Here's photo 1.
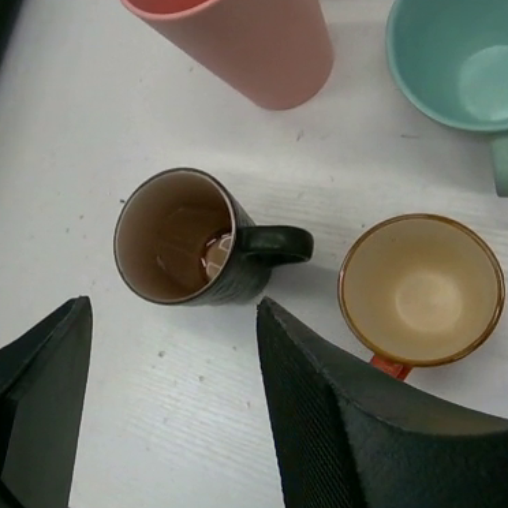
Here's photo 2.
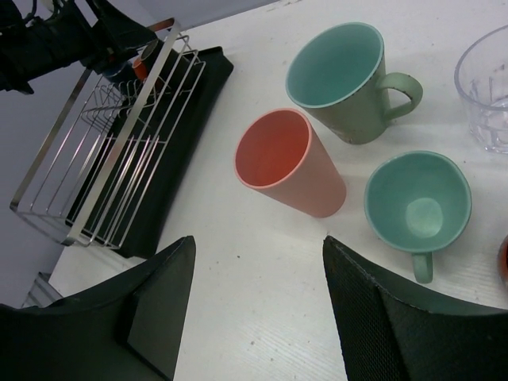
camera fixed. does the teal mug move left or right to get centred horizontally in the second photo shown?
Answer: left
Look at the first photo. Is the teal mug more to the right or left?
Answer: right
